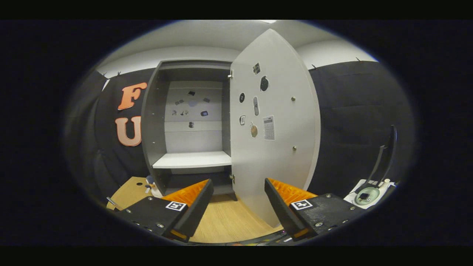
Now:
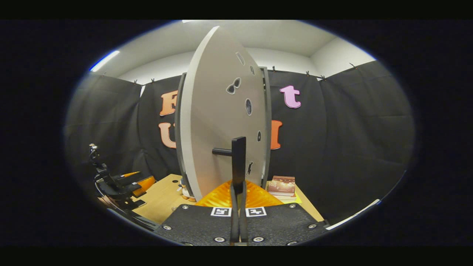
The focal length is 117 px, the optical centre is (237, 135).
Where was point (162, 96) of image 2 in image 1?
[123, 89]
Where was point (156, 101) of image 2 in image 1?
[116, 94]
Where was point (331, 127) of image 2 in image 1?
hidden
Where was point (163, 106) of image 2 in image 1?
[122, 99]
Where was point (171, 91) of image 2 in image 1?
[133, 85]
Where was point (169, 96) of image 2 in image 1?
[129, 90]
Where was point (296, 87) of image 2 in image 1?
hidden
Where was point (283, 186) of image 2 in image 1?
hidden
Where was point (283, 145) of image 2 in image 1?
hidden
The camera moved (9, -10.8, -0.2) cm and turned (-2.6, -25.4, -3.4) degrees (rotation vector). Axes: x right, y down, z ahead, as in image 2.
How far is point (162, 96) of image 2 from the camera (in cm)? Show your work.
In image 1: (123, 89)
Lens distortion: too large to triangulate
Estimated depth ≈ 88.7 cm
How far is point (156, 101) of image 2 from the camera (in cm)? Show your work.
In image 1: (116, 94)
Lens distortion: too large to triangulate
Estimated depth ≈ 88.2 cm
